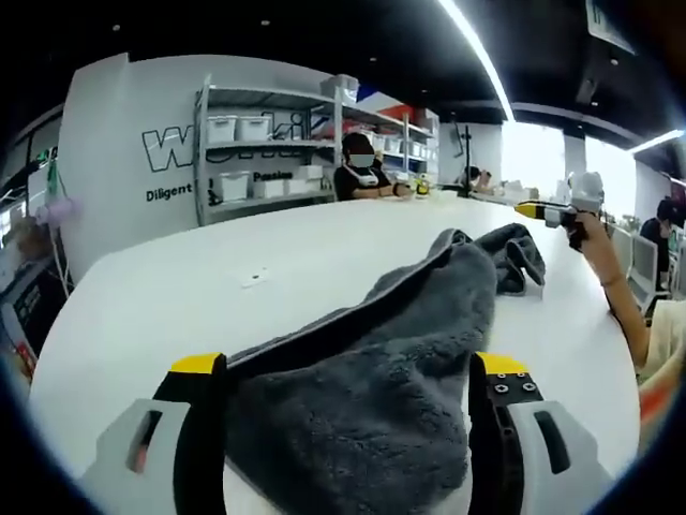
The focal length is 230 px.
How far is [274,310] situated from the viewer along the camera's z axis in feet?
0.878

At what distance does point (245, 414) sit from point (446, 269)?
0.271 meters

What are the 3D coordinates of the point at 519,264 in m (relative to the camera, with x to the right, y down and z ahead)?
(0.271, 0.011, 0.282)

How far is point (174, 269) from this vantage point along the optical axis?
381 millimetres

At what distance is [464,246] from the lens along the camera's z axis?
0.312 metres

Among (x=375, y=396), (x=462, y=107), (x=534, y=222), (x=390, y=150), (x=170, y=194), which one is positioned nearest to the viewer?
(x=375, y=396)

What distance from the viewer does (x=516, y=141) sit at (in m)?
4.025

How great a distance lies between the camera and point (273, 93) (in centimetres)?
177.7

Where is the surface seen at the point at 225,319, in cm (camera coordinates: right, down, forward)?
(-14.8, 7.5, 24.4)

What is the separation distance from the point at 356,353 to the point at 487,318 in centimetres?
12.9

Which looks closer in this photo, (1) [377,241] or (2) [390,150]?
(1) [377,241]

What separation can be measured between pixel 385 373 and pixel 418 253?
360mm

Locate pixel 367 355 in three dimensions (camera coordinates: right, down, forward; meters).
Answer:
(0.015, 0.069, 0.150)

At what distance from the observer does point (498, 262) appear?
30.0 cm

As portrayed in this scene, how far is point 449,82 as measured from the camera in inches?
114.00

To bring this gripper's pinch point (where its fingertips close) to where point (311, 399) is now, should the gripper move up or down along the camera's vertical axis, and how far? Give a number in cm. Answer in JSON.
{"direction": "down", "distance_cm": 3.6}

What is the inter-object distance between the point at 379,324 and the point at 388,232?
0.429 meters

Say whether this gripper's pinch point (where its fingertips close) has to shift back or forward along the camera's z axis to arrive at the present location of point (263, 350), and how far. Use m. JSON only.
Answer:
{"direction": "forward", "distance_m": 0.029}

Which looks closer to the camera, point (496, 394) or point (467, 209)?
point (496, 394)

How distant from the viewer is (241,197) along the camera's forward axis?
2016 mm

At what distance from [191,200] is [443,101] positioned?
5118 mm

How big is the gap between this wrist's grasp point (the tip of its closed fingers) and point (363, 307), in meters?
0.084

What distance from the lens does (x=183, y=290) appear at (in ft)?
0.996

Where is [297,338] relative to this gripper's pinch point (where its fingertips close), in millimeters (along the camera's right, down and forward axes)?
(-36, 13, 43)

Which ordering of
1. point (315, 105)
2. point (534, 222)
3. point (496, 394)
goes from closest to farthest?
1. point (496, 394)
2. point (534, 222)
3. point (315, 105)

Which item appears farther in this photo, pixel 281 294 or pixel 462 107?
pixel 462 107

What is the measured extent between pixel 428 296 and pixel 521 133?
255.92 inches
